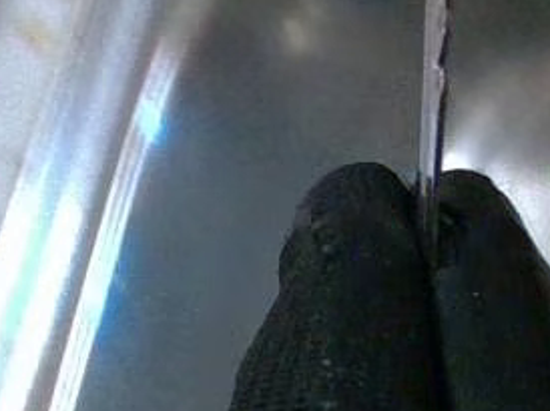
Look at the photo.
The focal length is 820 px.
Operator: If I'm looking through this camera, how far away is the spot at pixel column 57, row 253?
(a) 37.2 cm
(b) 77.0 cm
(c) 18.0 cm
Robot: a
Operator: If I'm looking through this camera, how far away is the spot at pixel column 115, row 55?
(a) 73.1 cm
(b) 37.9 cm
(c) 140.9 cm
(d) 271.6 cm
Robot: b
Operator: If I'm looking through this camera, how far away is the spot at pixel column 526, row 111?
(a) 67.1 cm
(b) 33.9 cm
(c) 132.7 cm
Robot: b
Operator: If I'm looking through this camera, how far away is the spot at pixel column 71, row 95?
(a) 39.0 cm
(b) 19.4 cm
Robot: a
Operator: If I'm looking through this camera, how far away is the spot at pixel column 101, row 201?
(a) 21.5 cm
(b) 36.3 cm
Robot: b
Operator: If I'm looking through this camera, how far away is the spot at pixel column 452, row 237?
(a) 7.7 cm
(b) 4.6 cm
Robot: a
